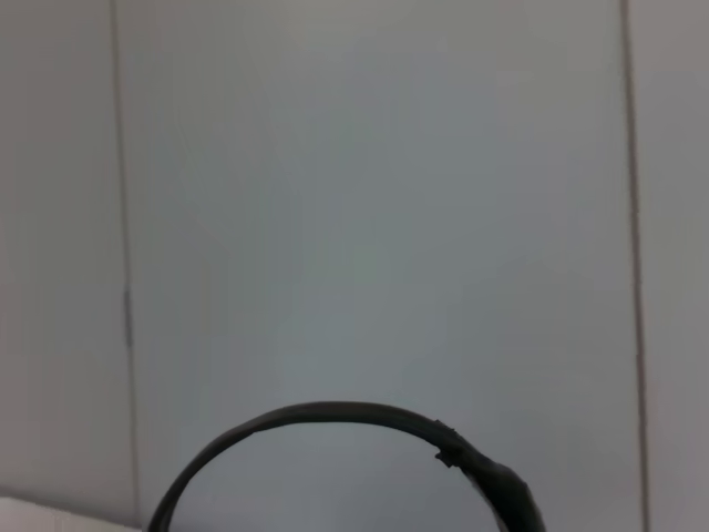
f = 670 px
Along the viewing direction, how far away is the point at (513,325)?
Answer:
approximately 16.4 in
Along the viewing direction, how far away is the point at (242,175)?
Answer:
approximately 19.5 in
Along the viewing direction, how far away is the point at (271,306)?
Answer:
approximately 19.3 in
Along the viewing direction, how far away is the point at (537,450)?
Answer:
approximately 16.3 in
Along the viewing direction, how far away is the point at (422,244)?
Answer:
approximately 17.3 in
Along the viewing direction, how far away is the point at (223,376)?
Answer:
approximately 20.2 in
